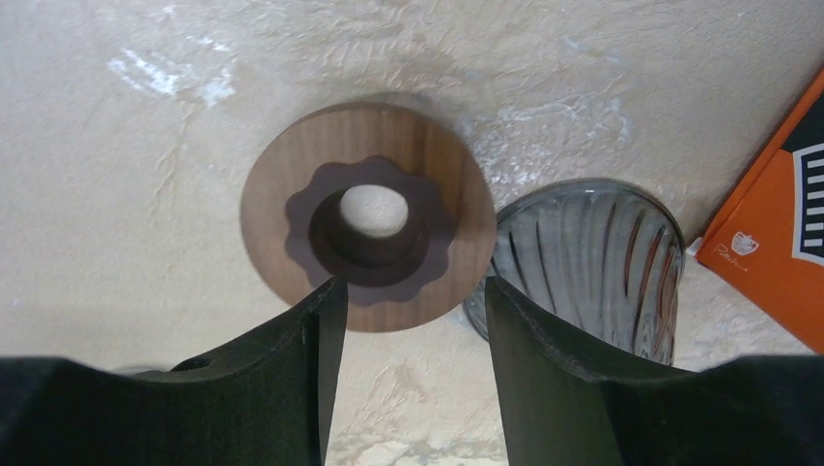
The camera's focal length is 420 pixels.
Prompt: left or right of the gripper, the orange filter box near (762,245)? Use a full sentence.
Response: Relative to the end effector, the orange filter box near (762,245) falls on the right.

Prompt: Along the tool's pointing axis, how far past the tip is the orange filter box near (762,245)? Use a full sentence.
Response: Looking down the gripper's axis, the fingertips are behind the orange filter box near (762,245) by 0.020 metres.

